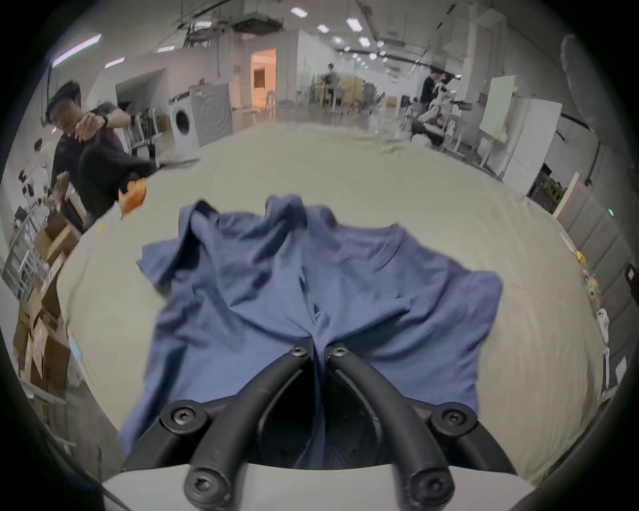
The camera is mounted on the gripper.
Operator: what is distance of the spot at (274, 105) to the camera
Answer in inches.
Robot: around 179.2 inches
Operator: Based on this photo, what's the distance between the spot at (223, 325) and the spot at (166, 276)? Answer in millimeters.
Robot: around 116 millimeters
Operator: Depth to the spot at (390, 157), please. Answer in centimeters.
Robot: around 56.6 centimeters
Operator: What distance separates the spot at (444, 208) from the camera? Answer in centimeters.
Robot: around 37.8 centimeters
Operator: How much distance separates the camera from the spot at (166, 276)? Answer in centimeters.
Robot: around 19.6 centimeters
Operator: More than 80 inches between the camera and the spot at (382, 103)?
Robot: yes
